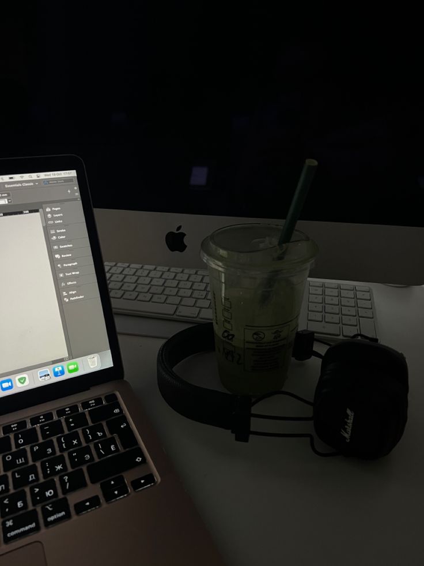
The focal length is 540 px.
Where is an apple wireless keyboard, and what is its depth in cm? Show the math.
Position in the image: (196, 307)
Endpoints: (109, 287), (374, 314)
Size in the image = √((374 − 109)² + (314 − 287)²) = 266 px
Physical size ≈ 29.4 cm
Distance from the camera = focal length × physical size / size in the image = 540 × 29.4 / 266 = 59.7 cm
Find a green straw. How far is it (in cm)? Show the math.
Position in the image: (298, 201)
Endpoints: (280, 246), (313, 159)
Size in the image = √((313 − 280)² + (246 − 159)²) = 93 px
Physical size ≈ 6.8 cm
Distance from the camera = focal length × physical size / size in the image = 540 × 6.8 / 93 = 39.5 cm
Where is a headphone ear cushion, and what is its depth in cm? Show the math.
Position in the image: (362, 401)
Endpoints: (360, 457), (362, 347)
Size in the image = √((362 − 360)² + (457 − 347)²) = 110 px
Physical size ≈ 8.1 cm
Distance from the camera = focal length × physical size / size in the image = 540 × 8.1 / 110 = 39.8 cm
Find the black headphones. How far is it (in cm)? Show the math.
Position in the image: (337, 400)
Endpoints: (157, 378), (406, 404)
Size in the image = √((406 − 157)² + (404 − 378)²) = 250 px
Physical size ≈ 18.8 cm
Distance from the camera = focal length × physical size / size in the image = 540 × 18.8 / 250 = 40.6 cm
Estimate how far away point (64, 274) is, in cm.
44.2
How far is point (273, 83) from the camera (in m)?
0.486
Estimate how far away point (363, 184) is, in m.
0.507
